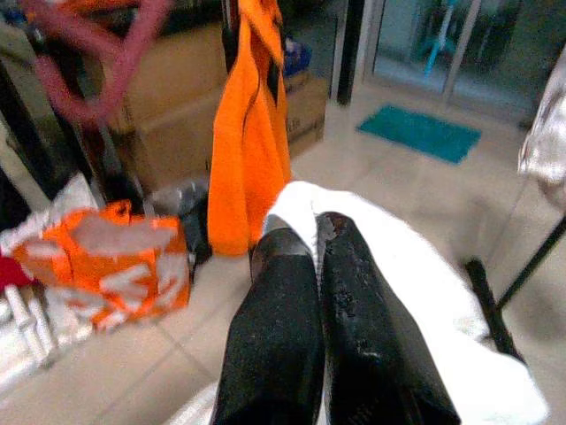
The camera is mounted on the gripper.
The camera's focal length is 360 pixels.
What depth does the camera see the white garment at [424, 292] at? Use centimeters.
10.8 cm

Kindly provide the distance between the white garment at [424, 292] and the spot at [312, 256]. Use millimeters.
51 mm

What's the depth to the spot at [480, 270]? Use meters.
1.010 m

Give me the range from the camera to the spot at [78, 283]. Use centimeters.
82.4 cm

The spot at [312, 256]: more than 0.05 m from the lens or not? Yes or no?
yes

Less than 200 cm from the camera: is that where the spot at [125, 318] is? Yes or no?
yes

